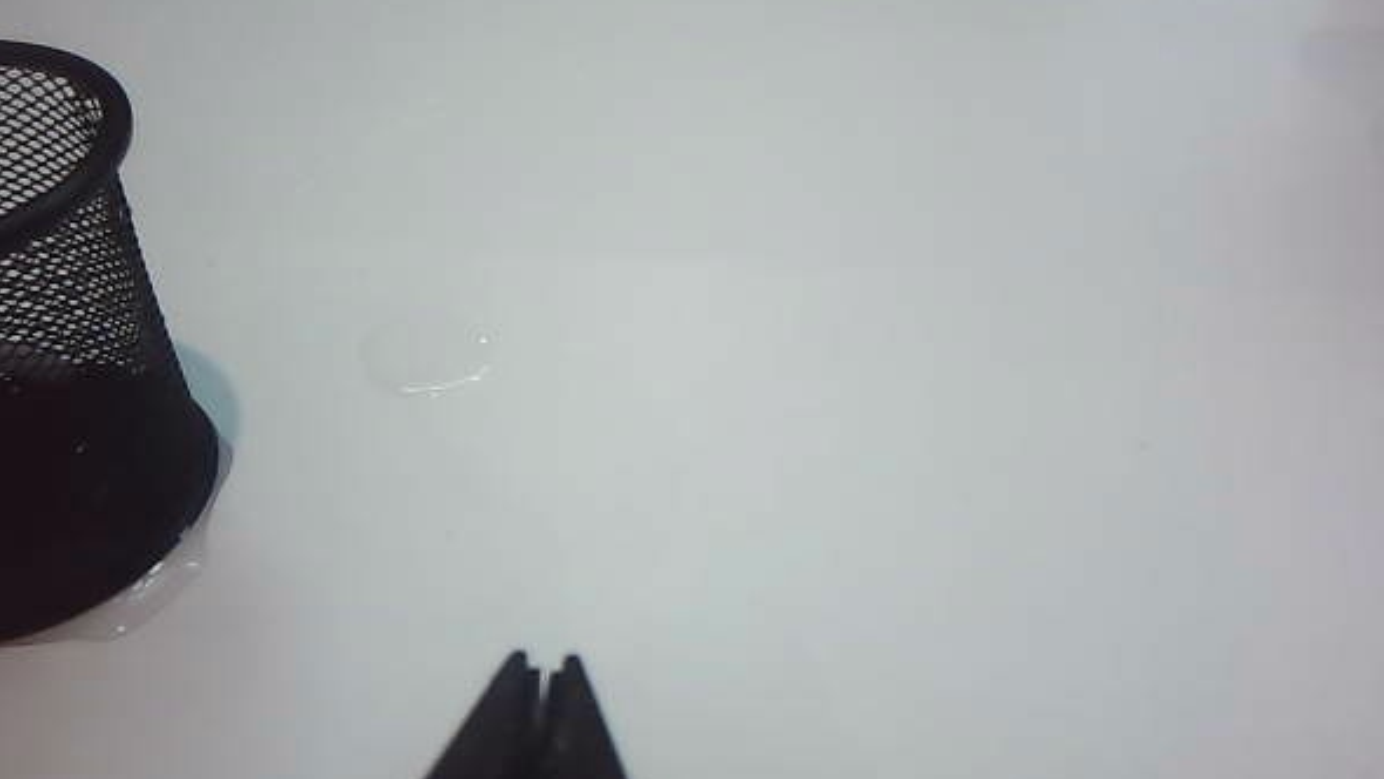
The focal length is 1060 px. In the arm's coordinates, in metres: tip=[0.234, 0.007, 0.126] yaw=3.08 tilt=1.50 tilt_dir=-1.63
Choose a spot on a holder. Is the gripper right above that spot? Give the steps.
Holder: pixel (12, 360)
Going straight down, the gripper lands: below the image
Gap right in the image ≈ -0.113 m
Gap up in the image ≈ 0.100 m
Image right, in the arm's axes = (cos(yaw), sin(yaw)) = (cos(3.08), sin(3.08)) = (-0.998, 0.062)
Image up, in the arm's axes = (-sin(yaw), cos(yaw)) = (-0.062, -0.998)
Move = gap right * image right + gap up * image up = -0.113 * (-0.998, 0.062) + 0.100 * (-0.062, -0.998) = (0.107, -0.107) m
Goal = tip + move = (0.234, 0.007) + (0.107, -0.107) = (0.341, -0.100) m
Length of the move = sqrt(0.107^2 + (-0.107)^2) = 0.151 m
Lined up (within 0.02 m)? 0.151 >= 0.02, so no
